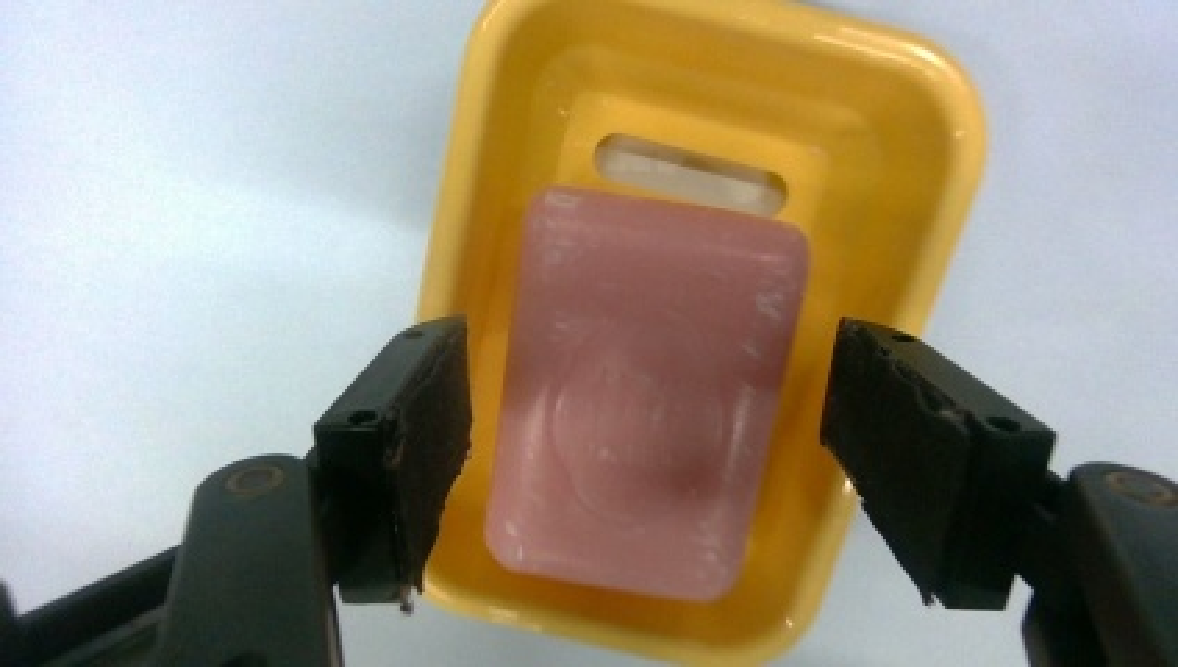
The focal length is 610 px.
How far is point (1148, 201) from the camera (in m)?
0.139
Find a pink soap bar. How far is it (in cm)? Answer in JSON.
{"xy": [659, 284], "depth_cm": 10.6}
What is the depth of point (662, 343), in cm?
10.8
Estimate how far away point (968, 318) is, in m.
0.147
